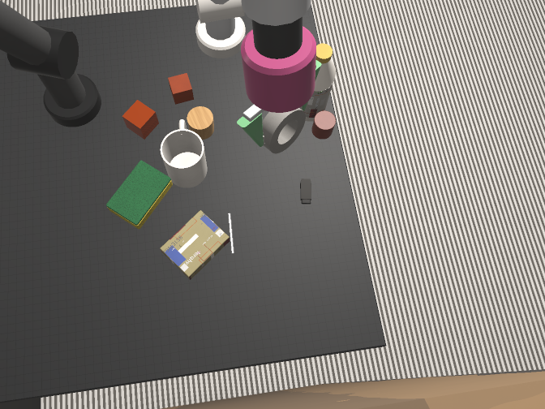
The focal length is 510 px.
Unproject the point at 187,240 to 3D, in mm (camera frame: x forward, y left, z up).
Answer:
(879, 146, -62)

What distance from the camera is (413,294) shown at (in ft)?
5.700

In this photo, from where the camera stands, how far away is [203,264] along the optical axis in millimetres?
879

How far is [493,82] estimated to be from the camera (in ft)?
6.696

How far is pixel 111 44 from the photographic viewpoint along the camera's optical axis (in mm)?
1037

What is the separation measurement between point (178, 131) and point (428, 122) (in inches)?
52.34

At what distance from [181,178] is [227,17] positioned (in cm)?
31.3

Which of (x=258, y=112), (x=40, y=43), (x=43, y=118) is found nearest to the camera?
(x=258, y=112)

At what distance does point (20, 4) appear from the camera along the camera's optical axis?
2046 millimetres

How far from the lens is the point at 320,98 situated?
36.47 inches

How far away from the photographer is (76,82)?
0.905m

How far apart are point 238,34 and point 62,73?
1.178ft

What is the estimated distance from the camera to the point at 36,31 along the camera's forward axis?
74.1cm

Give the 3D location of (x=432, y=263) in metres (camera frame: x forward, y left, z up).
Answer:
(1.778, -0.546, -0.201)

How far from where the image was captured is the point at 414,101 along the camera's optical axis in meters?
1.993

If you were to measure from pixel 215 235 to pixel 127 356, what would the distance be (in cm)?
24.5

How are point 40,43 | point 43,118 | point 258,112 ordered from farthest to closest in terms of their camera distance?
point 43,118 > point 40,43 > point 258,112

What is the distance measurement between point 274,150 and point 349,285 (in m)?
0.400

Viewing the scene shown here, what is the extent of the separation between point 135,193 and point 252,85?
482 mm

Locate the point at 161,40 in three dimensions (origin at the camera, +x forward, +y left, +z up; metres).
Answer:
(1.047, 0.227, 0.334)

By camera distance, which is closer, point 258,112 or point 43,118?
point 258,112
